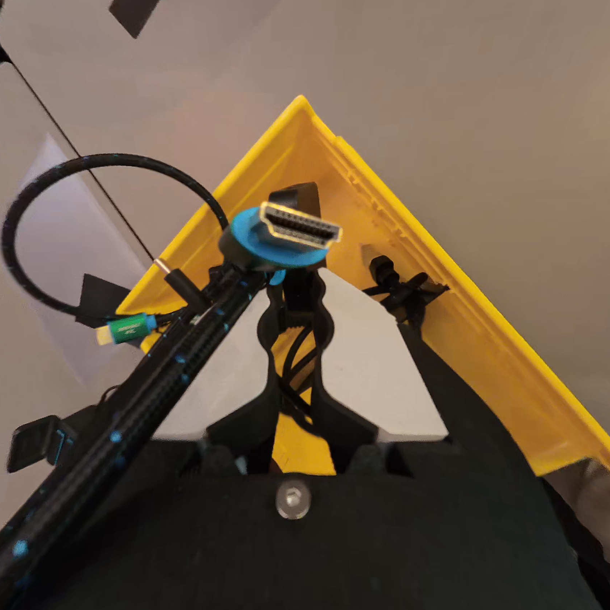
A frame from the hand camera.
dist the black HDMI switch at column 297, row 194 to the blue collar at column 281, row 254 - 4.9 cm
Euclidean distance the spot at column 73, row 307 to the spot at column 462, row 427 - 24.1 cm
the blue collar at column 281, row 254 z-depth - 9.0 cm
camera depth of the black HDMI switch at column 297, row 194 - 12.6 cm
the spot at column 260, row 391-to-spot at column 602, row 315 depth gap - 15.8 cm
closer: the spot at column 93, row 529 or the spot at column 73, row 307 - the spot at column 93, row 529
d(the spot at column 260, row 391, the spot at column 588, row 460) - 36.5 cm
